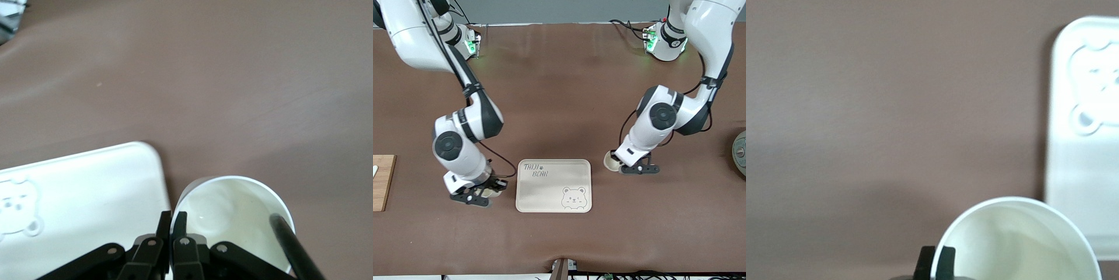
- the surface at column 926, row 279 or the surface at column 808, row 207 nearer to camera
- It looks like the surface at column 926, row 279 is nearer.
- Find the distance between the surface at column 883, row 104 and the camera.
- Close to 27.2cm.
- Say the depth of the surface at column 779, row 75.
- About 27.2cm.
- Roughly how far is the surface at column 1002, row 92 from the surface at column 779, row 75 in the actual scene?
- Straight line: 19.5cm.
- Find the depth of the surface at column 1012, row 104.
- Maybe 27.1cm.
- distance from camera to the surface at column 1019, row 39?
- Roughly 27.0cm.
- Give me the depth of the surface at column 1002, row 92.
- That's 27.1cm.
